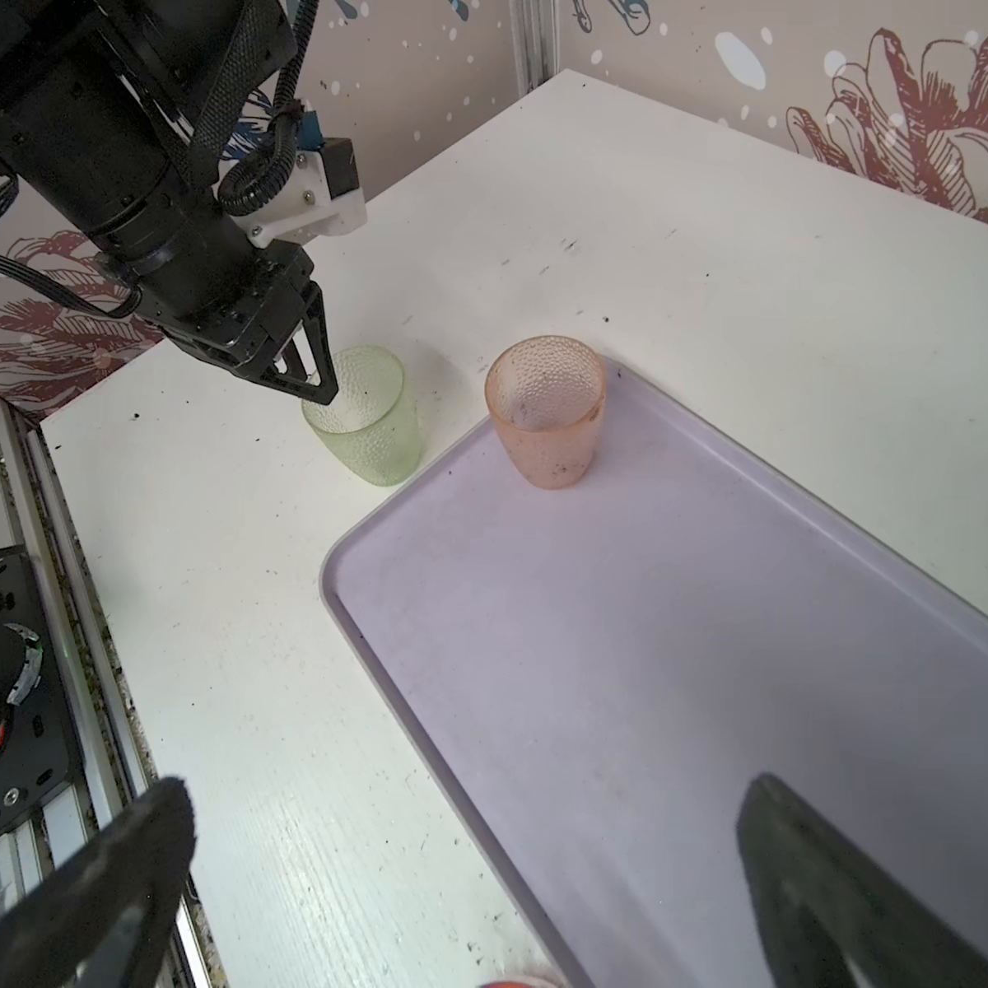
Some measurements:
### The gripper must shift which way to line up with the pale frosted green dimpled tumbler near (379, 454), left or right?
Easy: left.

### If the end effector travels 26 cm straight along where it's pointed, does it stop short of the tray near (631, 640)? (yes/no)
no

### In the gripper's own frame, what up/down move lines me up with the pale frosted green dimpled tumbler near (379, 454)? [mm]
It's 66 mm down.

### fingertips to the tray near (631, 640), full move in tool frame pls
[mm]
You'd move 100 mm to the right, 137 mm down and 192 mm forward.

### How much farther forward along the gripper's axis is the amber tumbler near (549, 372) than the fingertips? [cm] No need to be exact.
30 cm from the fingertips.

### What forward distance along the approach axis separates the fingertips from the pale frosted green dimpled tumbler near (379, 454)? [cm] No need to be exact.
Something like 29 cm.

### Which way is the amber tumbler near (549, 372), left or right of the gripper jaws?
Right, as far as I can tell.

